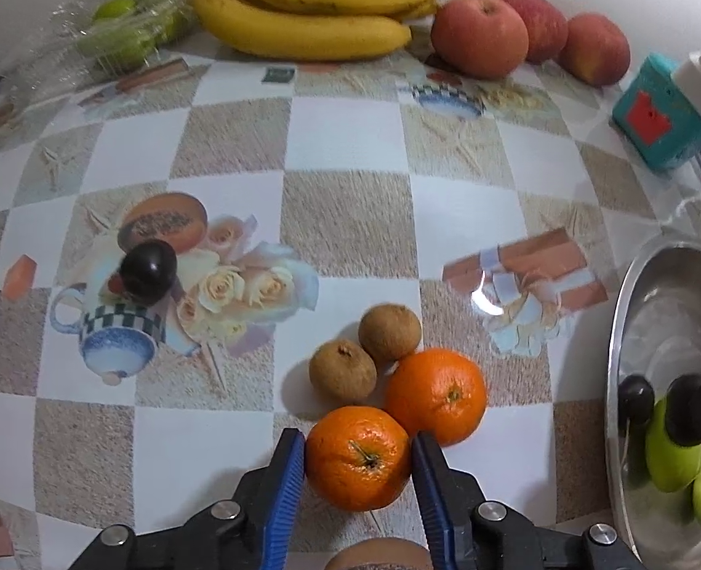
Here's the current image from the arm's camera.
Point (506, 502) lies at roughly 14 cm from the camera.
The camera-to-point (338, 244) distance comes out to 18 cm.
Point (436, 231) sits 19 cm from the camera.
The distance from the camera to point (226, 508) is 7 cm.
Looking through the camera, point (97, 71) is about 24 cm away.
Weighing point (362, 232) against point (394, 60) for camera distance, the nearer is point (362, 232).
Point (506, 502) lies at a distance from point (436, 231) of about 14 cm.
